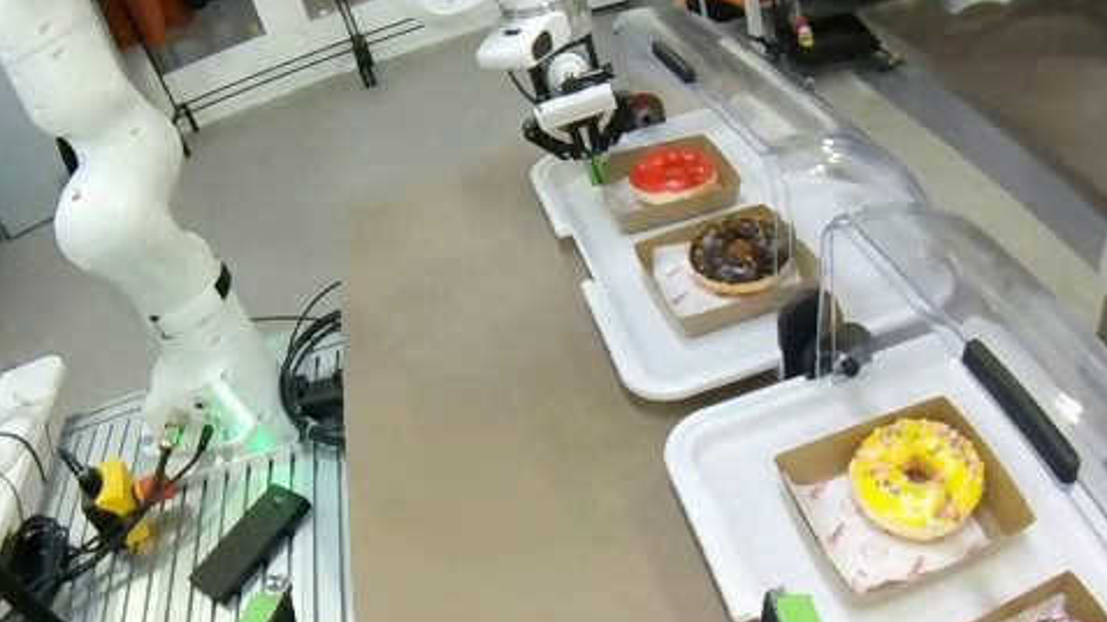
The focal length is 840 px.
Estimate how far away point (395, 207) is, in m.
1.068
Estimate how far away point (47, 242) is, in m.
3.746
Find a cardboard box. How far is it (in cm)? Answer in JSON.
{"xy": [637, 217], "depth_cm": 86.9}
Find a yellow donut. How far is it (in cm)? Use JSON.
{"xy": [915, 472], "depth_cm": 52.2}
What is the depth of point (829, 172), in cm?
54.4
